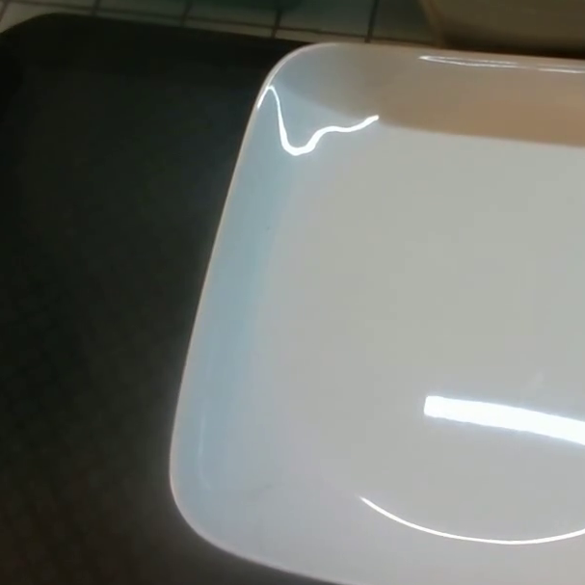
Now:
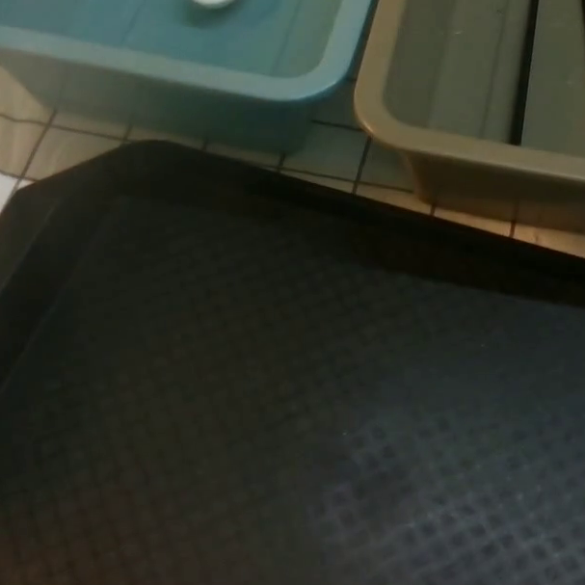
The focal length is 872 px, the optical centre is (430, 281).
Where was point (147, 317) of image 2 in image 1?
[136, 211]
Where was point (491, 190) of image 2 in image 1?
[527, 27]
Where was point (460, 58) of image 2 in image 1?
out of view
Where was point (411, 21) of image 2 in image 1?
out of view
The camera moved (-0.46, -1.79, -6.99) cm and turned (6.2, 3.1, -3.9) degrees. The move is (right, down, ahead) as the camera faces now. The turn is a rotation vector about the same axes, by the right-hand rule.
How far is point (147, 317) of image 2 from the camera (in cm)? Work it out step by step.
Same point in image 1: (136, 211)
Lens distortion: small
Without the rotation = (136, 211) rotated by (-6.2, -3.1, 3.9) degrees = (86, 283)
Disparity in x = 86 - 147 = -61 px
Pixels from centre = 86 - 430 = -344 px
Depth = (focal length * move right - pixels from centre * move ahead) / disparity = (872 * (-0.46) - (-344) * (-6.99)) / (-61) = (-401.12 - 2404.56) / (-61) = -2805.68 / (-61) = 46.0 cm
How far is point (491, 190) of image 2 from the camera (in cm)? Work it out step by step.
Same point in image 1: (527, 27)
Lens distortion: small
Without the rotation = (527, 27) rotated by (-6.2, -3.1, 3.9) degrees = (491, 133)
Disparity in y = 133 - 190 = -57 px
Pixels from centre = 133 - 281 = -148 px
Depth = (focal length * move down - pixels from centre * move ahead) / disparity = (872 * (-1.79) - (-148) * (-6.99)) / (-57) = (-1560.88 - 1034.52) / (-57) = -2595.4 / (-57) = 45.5 cm
